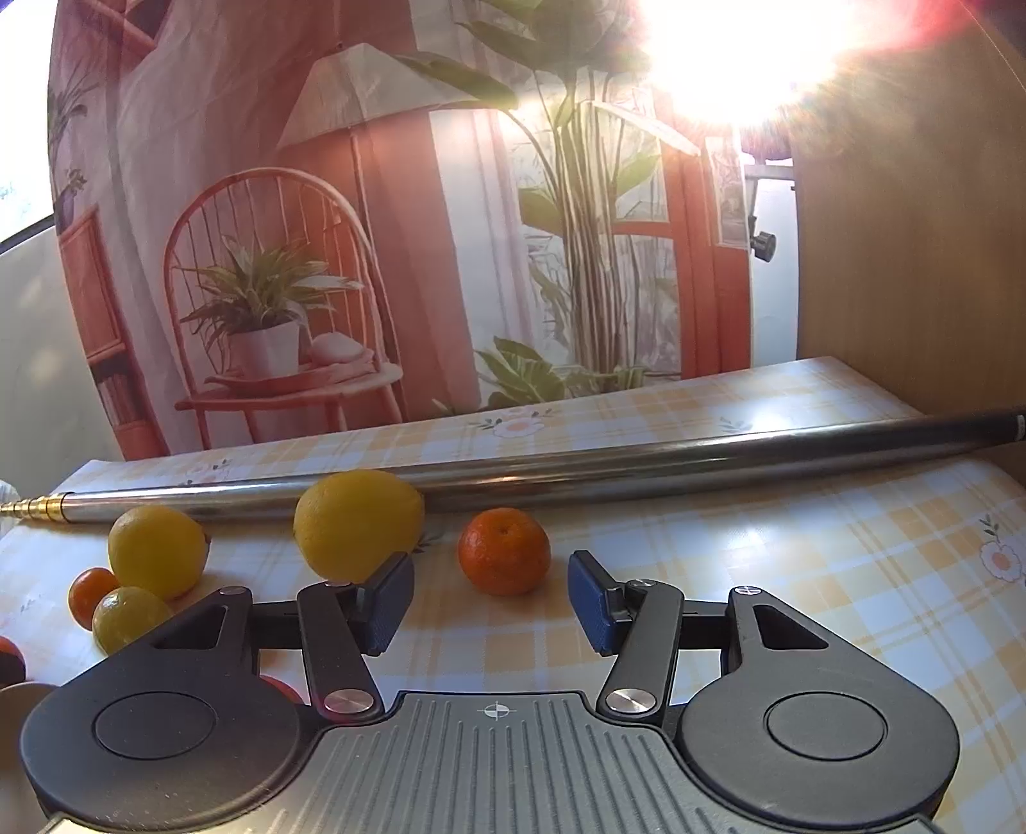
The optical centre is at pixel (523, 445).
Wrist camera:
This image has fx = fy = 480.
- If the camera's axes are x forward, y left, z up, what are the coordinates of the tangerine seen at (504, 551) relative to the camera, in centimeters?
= [19.2, -0.4, -4.2]
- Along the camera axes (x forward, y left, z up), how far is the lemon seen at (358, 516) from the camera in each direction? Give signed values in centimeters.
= [20.3, 5.9, -3.0]
